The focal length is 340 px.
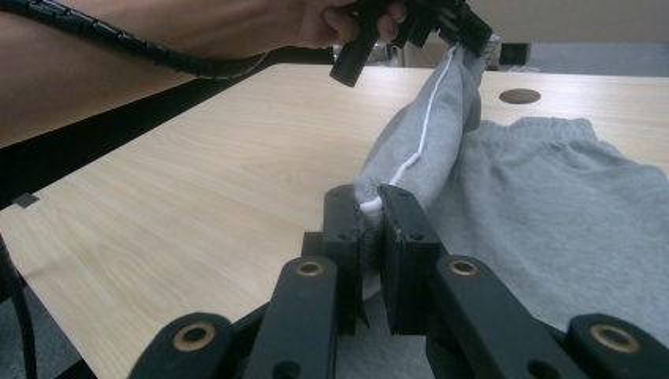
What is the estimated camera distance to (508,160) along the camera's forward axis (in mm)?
347

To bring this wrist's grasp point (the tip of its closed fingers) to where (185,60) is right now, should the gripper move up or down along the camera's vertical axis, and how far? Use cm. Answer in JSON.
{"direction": "up", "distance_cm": 9.2}

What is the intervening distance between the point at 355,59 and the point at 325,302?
29.4cm

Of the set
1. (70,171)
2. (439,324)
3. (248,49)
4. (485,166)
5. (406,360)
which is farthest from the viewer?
(70,171)

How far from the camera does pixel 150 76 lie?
0.225 meters

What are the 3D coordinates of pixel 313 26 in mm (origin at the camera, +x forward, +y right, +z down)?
(280, -17, -134)

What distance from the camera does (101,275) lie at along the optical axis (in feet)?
1.080

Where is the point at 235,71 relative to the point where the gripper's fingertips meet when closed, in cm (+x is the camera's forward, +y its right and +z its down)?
(14.7, -8.3, -9.6)

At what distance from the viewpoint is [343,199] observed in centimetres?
10.5

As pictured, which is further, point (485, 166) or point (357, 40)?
point (485, 166)

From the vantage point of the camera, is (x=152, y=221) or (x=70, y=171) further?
(x=70, y=171)

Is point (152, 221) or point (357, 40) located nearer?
point (357, 40)

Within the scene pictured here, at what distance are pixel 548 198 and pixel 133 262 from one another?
0.394 m

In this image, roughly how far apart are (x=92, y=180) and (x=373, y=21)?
17.51 inches

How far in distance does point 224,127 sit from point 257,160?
0.136 m

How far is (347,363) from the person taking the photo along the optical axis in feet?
0.727

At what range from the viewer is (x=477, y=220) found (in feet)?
0.963

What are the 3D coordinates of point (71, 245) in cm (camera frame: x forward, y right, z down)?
(37.6, -28.9, 6.2)

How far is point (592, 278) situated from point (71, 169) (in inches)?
28.06

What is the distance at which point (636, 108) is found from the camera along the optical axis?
386 mm

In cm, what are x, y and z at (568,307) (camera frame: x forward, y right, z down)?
(22.3, 15.4, 7.7)

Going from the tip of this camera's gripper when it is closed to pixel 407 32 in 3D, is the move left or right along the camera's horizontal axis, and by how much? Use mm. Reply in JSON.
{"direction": "right", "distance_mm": 54}

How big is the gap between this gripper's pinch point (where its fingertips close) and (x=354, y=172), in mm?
276

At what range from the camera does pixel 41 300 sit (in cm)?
31.9

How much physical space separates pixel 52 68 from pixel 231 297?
0.194 m

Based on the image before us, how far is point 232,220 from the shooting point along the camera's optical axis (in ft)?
1.180

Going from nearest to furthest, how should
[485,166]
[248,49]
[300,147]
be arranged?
[248,49]
[485,166]
[300,147]
